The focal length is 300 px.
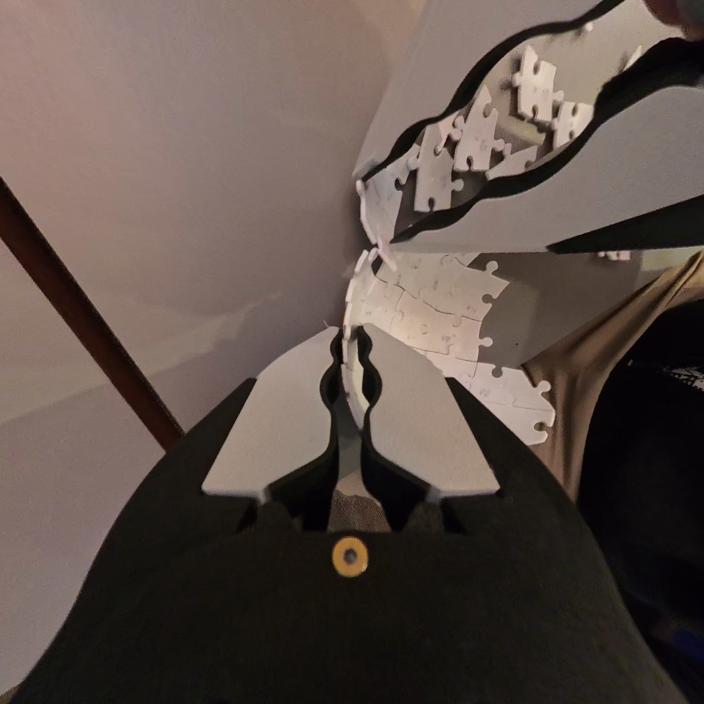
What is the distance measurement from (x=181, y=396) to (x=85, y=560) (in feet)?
0.322

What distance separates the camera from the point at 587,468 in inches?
12.35

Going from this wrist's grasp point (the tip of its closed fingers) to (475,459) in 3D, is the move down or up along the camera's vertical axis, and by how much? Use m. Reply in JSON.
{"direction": "down", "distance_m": 0.035}

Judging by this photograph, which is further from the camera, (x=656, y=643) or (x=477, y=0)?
(x=656, y=643)

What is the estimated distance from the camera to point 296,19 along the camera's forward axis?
0.112 metres

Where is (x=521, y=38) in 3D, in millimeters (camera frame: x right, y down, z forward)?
(40, -73, 69)

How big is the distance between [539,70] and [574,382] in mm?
305

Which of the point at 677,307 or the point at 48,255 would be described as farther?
the point at 677,307

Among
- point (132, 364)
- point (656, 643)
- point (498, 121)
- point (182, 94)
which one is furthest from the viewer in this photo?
point (656, 643)

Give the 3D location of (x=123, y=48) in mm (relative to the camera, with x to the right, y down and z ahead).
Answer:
(-74, -98, 95)

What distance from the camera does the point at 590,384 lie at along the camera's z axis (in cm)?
32.8

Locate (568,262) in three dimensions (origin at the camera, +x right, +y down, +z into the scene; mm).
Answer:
(161, -67, 220)

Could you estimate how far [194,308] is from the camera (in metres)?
0.125

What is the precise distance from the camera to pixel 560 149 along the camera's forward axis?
115 millimetres

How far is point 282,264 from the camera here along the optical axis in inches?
5.31

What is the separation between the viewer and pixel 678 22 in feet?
0.252

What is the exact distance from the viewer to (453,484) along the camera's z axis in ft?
0.210

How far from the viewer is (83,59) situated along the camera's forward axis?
0.093 metres

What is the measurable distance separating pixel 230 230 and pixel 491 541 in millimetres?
133

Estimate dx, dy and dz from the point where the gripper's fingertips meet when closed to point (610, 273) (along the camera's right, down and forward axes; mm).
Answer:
(216, -55, 104)

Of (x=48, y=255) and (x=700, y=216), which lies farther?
(x=48, y=255)

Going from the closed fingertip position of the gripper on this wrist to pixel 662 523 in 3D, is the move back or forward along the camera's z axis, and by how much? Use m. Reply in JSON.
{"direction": "forward", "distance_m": 0.114}

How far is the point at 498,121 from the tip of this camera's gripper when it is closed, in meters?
0.142

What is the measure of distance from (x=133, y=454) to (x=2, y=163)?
117mm

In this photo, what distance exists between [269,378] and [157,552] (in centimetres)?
5.0

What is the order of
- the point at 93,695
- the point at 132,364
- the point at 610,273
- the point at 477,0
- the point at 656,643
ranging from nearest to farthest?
1. the point at 93,695
2. the point at 477,0
3. the point at 132,364
4. the point at 610,273
5. the point at 656,643

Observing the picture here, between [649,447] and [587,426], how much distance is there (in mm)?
53
